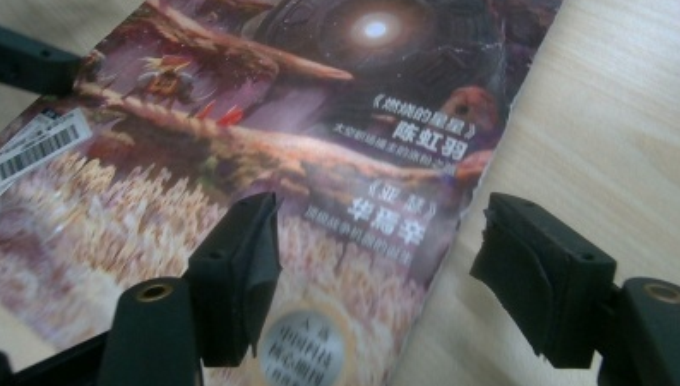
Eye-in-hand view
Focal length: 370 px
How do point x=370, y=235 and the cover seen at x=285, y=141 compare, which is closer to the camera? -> Point x=370, y=235.
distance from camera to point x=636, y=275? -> Around 10.2 cm.
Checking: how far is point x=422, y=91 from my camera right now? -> Around 14.0 cm.
